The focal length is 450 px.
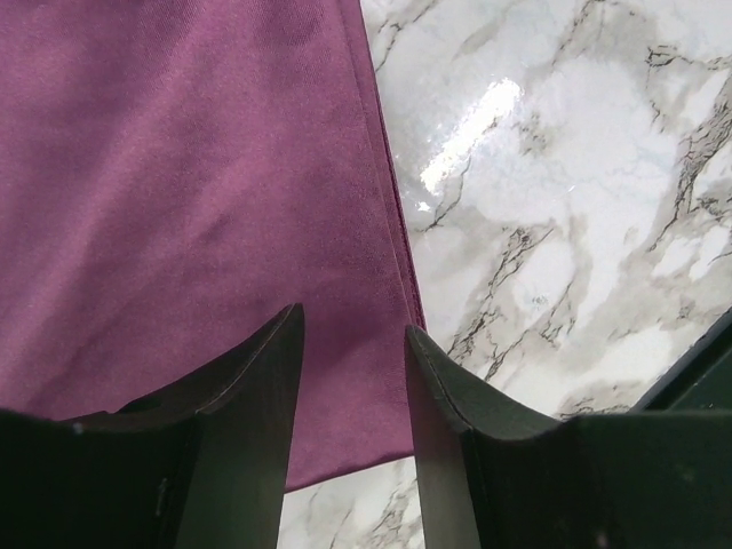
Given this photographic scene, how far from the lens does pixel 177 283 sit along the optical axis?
0.160 m

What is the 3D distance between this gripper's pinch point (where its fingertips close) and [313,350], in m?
0.034

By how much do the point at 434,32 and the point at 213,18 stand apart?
75mm

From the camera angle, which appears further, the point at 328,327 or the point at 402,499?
the point at 402,499

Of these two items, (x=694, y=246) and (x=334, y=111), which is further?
(x=694, y=246)

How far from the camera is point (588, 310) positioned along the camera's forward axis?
0.204m

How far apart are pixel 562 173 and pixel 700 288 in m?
0.099

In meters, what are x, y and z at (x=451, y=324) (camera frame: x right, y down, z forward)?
(0.035, 0.019, 0.192)

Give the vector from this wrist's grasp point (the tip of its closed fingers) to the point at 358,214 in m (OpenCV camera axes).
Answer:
(0.002, -0.043, 0.017)

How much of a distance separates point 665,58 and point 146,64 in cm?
19.4

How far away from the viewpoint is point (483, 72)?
165mm

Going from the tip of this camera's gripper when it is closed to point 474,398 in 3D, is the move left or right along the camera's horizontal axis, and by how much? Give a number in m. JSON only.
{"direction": "right", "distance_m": 0.026}

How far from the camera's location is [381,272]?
17.3 centimetres

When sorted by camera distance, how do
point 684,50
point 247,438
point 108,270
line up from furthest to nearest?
1. point 684,50
2. point 108,270
3. point 247,438

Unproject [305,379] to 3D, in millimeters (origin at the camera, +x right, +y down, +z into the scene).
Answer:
(-25, 40, 181)

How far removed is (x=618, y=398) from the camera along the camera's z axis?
0.223 metres

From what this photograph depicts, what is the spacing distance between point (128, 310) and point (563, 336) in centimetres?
18.2

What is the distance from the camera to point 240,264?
16.3 centimetres

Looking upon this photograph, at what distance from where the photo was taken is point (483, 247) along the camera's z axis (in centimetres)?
18.5

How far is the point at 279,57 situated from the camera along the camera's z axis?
5.88 inches

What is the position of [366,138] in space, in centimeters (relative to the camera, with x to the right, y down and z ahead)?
(-0.1, -5.1, 16.1)

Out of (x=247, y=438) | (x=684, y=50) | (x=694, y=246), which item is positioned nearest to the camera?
(x=247, y=438)

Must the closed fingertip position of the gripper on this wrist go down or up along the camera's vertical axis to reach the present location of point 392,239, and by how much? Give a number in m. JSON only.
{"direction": "up", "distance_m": 0.034}

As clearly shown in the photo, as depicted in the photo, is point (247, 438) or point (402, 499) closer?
point (247, 438)

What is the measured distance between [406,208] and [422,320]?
47 millimetres

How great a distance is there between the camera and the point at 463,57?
0.162 m

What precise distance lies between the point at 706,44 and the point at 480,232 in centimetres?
11.9
